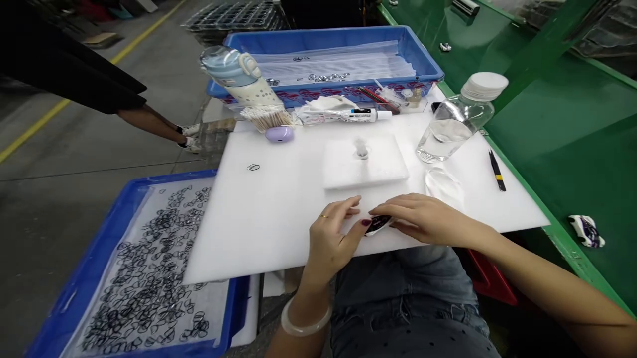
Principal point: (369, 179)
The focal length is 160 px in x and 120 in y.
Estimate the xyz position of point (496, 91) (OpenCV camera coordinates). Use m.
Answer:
(0.137, -0.125, 0.170)

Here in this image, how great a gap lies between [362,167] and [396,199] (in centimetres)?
9.4

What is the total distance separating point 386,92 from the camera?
14.48 inches

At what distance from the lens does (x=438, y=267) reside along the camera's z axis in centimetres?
34.7

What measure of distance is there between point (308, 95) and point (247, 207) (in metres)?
0.361

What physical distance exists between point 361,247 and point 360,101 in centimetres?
45.7

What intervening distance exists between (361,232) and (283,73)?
2.137 ft

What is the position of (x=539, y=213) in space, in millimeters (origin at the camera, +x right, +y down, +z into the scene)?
(298, 82, 279)

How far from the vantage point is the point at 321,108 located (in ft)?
1.231

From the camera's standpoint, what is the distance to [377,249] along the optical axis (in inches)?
9.92

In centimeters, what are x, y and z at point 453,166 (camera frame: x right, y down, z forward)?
(16.8, -3.2, 31.8)

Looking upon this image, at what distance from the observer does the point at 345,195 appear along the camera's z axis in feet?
0.966

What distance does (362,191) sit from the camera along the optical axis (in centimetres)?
29.0

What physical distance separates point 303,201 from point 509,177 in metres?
0.400

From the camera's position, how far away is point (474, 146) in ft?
1.141

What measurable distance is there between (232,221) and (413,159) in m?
0.364

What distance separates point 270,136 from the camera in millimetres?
343

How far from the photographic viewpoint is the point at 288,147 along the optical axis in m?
0.349
